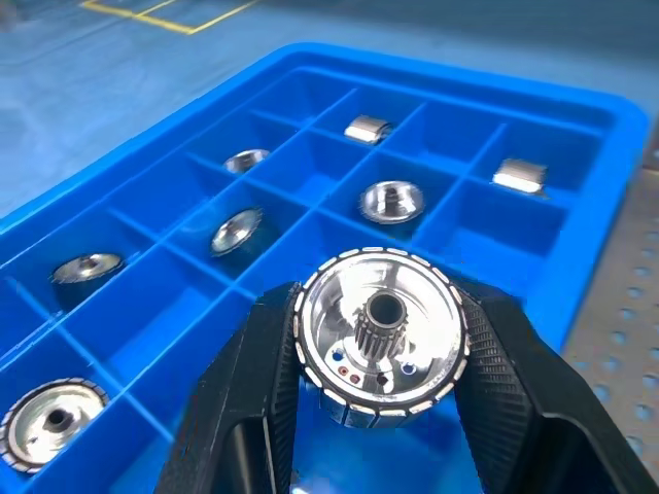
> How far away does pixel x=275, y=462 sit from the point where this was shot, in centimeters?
6.3 centimeters
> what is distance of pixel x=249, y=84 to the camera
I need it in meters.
0.296 meters
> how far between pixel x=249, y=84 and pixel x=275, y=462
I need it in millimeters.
281 millimeters
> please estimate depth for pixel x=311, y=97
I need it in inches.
13.0 inches
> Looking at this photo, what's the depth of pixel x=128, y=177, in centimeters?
24.2 centimeters
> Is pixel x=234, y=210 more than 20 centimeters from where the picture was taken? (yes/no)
yes
